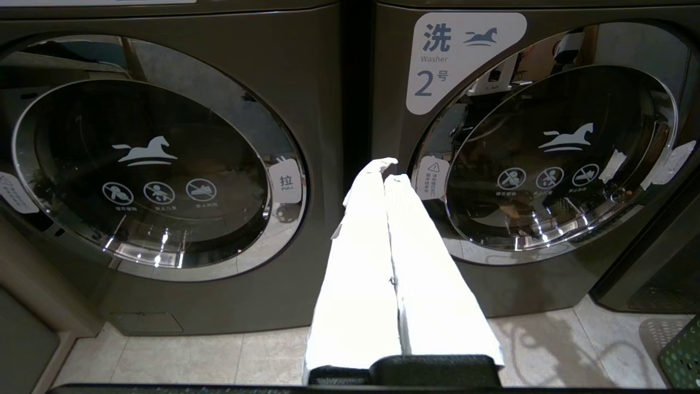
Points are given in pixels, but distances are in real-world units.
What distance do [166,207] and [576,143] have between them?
782 mm

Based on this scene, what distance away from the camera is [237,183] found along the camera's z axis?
0.678 metres

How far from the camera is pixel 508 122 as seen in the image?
60.0cm

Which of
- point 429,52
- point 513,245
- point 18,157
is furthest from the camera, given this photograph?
point 513,245

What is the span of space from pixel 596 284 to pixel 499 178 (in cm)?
69.4

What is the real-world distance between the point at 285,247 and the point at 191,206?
0.725 feet

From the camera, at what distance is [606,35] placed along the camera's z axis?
19.28 inches

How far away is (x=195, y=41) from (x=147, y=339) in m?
0.977

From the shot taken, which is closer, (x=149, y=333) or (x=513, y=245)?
(x=513, y=245)

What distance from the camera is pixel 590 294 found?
3.677ft

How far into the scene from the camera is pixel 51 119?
564 mm

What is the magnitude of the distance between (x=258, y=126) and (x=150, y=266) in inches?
17.52

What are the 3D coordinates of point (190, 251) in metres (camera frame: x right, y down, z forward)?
(-0.342, 0.113, 0.802)

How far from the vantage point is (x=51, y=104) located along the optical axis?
0.545 m

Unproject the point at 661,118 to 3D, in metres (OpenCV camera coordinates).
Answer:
(0.555, -0.142, 0.604)

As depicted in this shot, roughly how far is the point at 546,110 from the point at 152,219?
29.86 inches

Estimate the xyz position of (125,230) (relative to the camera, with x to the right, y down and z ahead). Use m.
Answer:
(-0.449, 0.062, 0.740)

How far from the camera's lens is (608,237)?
0.840 meters

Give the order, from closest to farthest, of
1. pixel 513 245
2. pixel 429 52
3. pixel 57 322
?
pixel 429 52, pixel 513 245, pixel 57 322

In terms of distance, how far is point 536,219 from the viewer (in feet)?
2.561

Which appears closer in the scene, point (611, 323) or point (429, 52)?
point (429, 52)

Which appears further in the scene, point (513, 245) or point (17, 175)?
point (513, 245)

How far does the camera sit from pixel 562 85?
1.808ft
